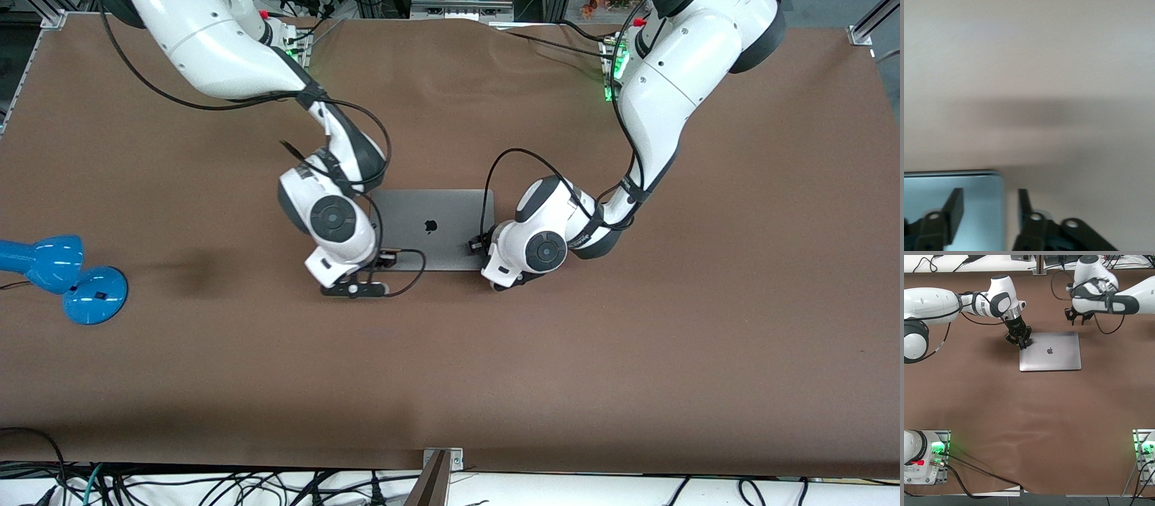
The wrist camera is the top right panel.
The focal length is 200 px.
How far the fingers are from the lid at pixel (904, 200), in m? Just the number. 0.117
